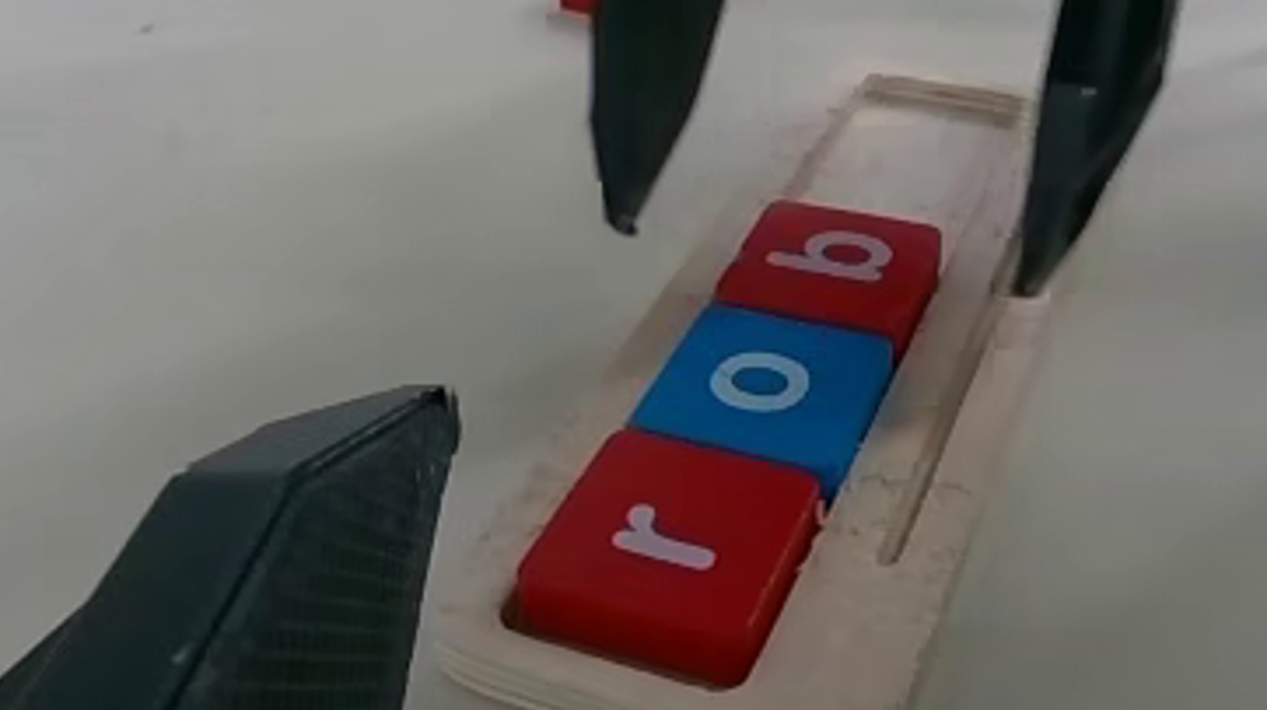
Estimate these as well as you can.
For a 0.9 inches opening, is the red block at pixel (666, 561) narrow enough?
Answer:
No.
